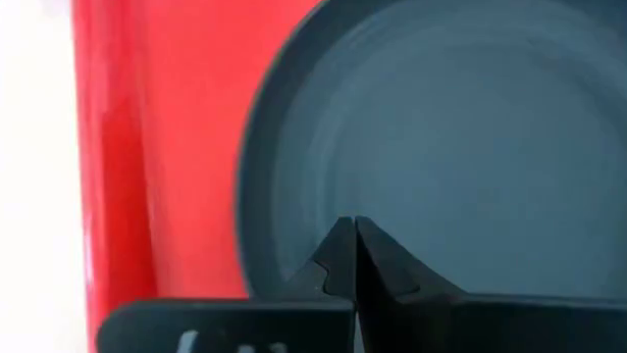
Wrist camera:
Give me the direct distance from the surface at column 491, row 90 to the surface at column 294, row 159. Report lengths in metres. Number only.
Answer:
0.107
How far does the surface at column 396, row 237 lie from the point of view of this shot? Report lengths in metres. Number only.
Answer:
0.154
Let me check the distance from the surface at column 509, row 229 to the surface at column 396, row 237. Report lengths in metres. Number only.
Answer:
0.055
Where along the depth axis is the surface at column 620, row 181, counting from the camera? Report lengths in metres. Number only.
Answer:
0.158
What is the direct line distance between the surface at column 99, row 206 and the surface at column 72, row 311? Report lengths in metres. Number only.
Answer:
0.063
